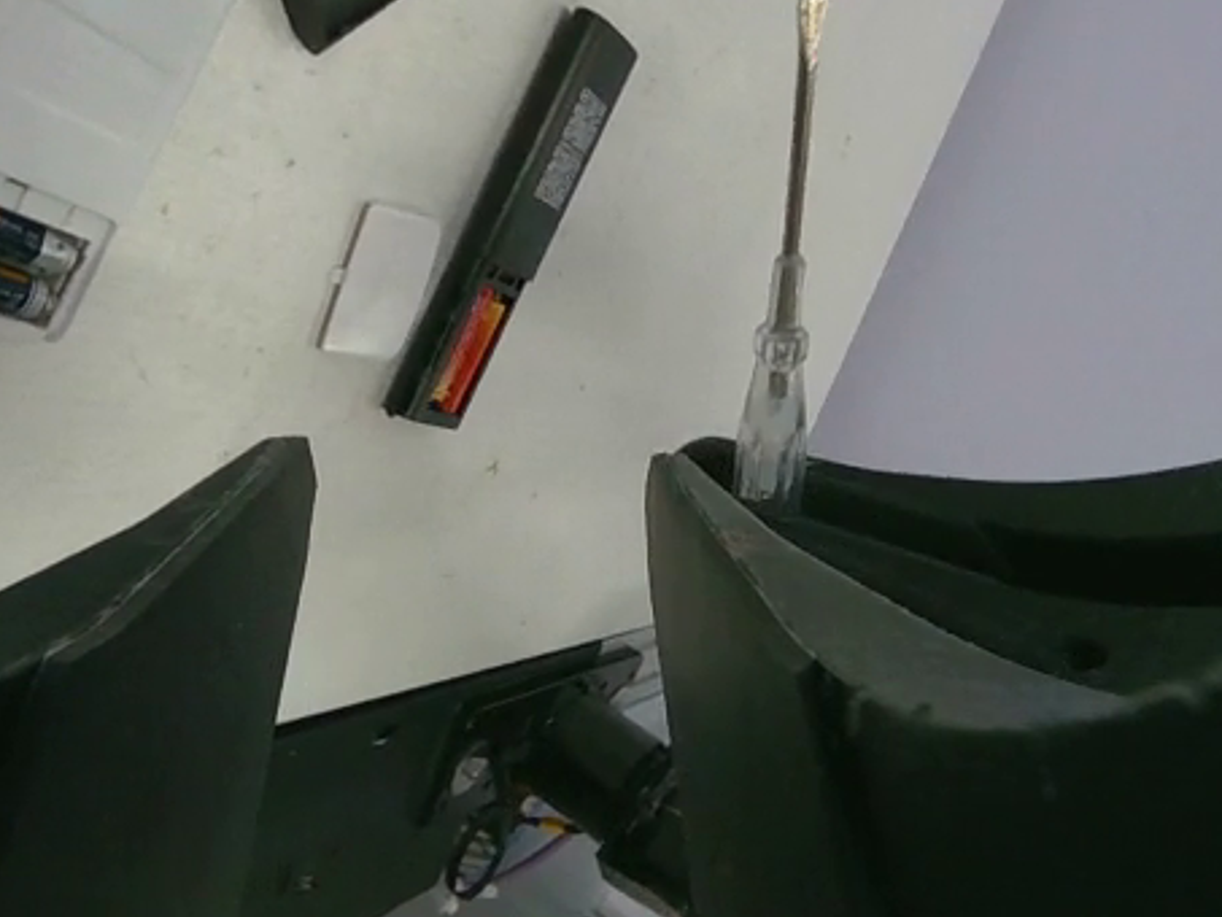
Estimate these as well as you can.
real length of the slim black remote control at (521, 203): 5.8 inches
the slim black remote control at (521, 203) depth: 13.9 inches
